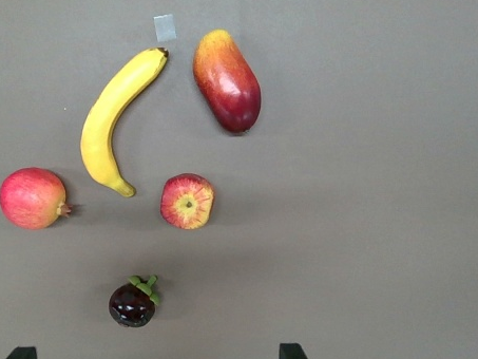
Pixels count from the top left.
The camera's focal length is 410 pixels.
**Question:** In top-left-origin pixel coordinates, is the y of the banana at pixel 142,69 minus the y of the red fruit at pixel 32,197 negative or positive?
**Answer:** negative

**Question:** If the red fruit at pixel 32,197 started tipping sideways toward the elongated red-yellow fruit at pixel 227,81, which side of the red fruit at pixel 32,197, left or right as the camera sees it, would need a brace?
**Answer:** right

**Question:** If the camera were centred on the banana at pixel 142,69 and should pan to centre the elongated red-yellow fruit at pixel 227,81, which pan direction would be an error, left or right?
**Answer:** left

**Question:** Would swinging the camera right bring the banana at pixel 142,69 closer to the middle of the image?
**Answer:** no

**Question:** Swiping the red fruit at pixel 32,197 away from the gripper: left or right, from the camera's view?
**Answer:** left

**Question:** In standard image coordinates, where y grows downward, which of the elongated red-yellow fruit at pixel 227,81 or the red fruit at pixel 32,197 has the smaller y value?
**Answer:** the elongated red-yellow fruit

